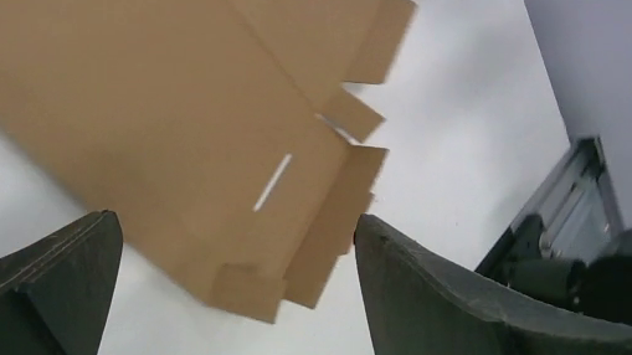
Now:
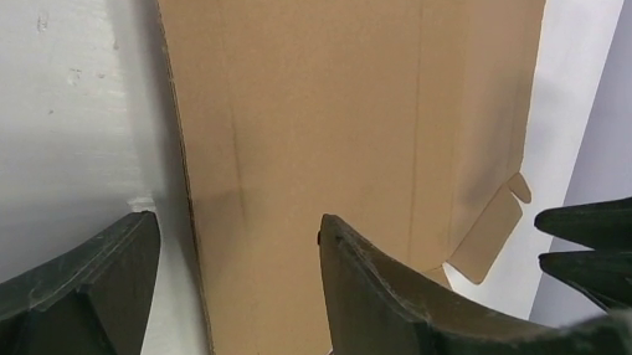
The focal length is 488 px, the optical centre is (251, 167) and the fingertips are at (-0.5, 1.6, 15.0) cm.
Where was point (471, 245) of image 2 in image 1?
[368, 57]
